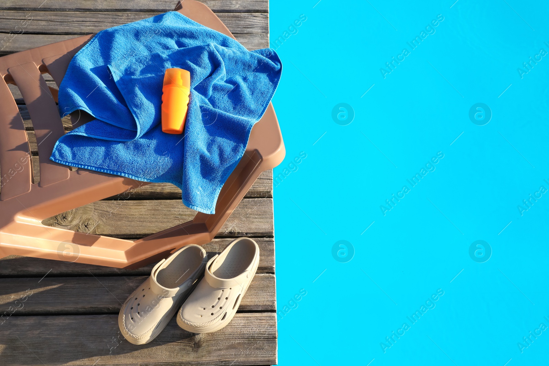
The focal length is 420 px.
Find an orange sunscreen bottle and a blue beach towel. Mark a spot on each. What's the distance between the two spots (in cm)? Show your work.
Orange sunscreen bottle: pixel (175, 99), depth ≈ 91.5 cm
Blue beach towel: pixel (137, 104), depth ≈ 91.0 cm
Offset across the image ≈ 8.1 cm
Depth offset = 91.5 − 91.0 = 0.5 cm
Total distance = √(offset across the image² + depth offset²) = √(8.1² + 0.5²) = 8.1 cm
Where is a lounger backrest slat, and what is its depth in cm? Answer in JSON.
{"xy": [42, 119], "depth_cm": 91.9}
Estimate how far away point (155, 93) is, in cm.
94.5
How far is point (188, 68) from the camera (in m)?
0.978
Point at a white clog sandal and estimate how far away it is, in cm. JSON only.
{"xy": [161, 294], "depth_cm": 100.8}
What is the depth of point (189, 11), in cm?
113.2
